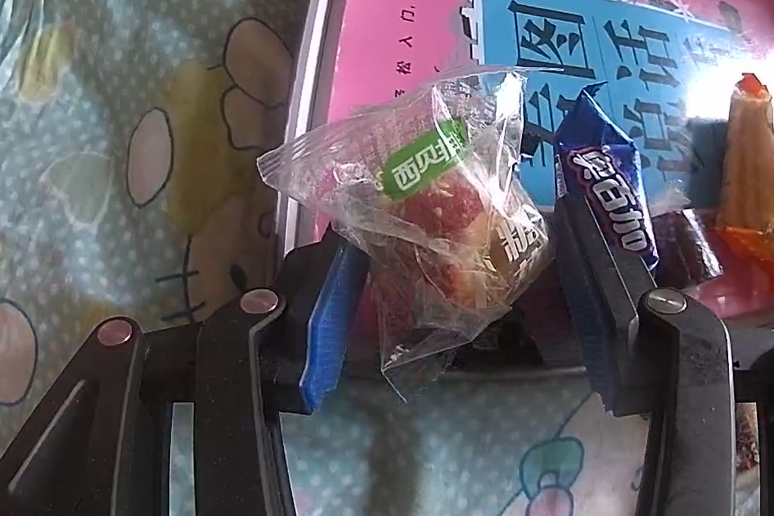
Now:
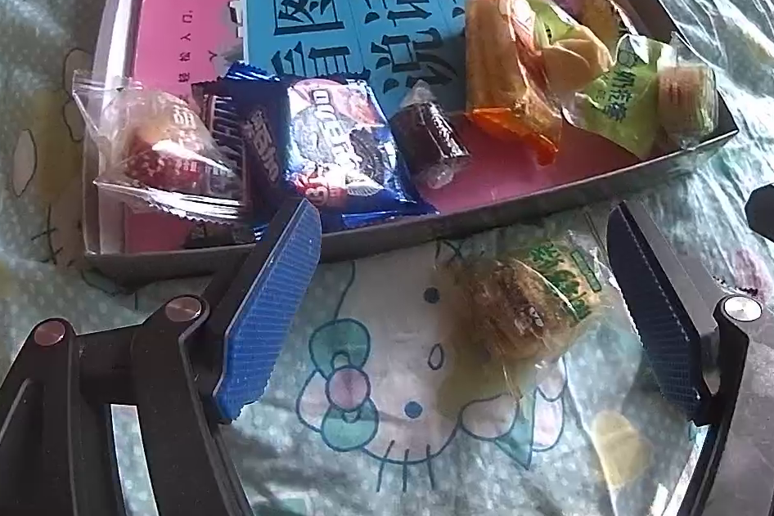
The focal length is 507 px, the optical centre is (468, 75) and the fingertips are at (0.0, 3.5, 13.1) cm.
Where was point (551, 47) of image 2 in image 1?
out of view
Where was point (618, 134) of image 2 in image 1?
out of view
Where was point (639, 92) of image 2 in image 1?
out of view
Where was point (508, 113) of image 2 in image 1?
[758, 236]
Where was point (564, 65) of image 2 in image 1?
out of view
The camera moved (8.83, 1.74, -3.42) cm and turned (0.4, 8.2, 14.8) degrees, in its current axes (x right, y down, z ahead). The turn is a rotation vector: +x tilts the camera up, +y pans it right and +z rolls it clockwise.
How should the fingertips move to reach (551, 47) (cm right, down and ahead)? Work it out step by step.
Same point in image 1: out of view, so can't triangulate
Estimated depth ≈ 23.1 cm
Right of the camera = (x − centre x) × depth ÷ focal length = (551 − 468) × 23.1 ÷ 507 = 3.8 cm
Down from the camera = (y − centre y) × depth ÷ focal length = (47 − 75) × 23.1 ÷ 507 = -1.3 cm
Offset = (right, down, depth) − fingertips = (3.8, -1.3, 23.1) − (0.0, 3.5, 13.1) = (3.8, -4.8, 10.0) cm
If I closed now, would that point be between the fingertips? no
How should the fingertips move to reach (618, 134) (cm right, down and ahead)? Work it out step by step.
Same point in image 1: out of view, so can't triangulate
Estimated depth ≈ 22.8 cm
Right of the camera ≈ 7.0 cm
Down from the camera ≈ 2.7 cm
Offset = (right, down, depth) − fingertips = (7.0, 2.7, 22.8) − (0.0, 3.5, 13.1) = (7.0, -0.8, 9.7) cm
If I closed now, would that point be between the fingertips? no
